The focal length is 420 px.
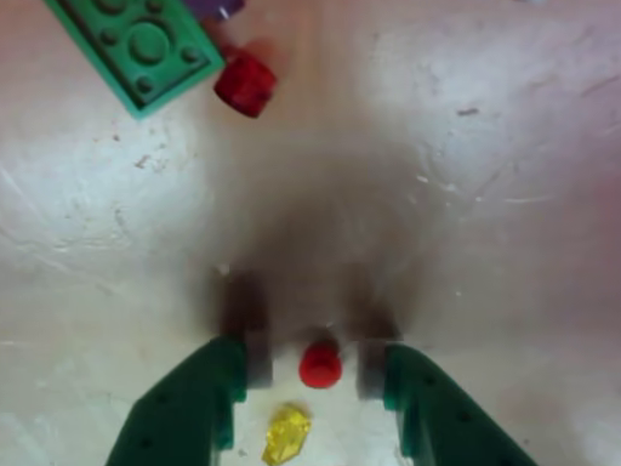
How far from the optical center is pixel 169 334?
6.0 centimetres

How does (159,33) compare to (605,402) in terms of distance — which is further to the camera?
(605,402)

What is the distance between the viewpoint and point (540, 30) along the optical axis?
1.94 inches

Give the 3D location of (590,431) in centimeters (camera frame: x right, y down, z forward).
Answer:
(4.7, 3.3, 7.2)

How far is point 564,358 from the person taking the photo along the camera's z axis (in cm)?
6.6

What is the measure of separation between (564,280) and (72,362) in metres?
0.072

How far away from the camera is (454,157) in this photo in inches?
2.12

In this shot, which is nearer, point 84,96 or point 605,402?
point 84,96

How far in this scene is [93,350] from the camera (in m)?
0.060

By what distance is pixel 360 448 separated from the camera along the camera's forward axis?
70 millimetres

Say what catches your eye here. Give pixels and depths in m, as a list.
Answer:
- table [529,231]: 0.058 m
- yellow chip [285,435]: 0.066 m
- tiny red stud [320,367]: 0.059 m

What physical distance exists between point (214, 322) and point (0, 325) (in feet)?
0.101

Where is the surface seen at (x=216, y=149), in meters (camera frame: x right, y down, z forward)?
(-0.012, -0.010, 0.051)

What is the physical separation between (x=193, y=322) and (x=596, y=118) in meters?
0.058

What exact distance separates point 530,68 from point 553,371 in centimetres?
4.5

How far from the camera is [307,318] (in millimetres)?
60

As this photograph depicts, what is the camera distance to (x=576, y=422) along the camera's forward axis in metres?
0.071
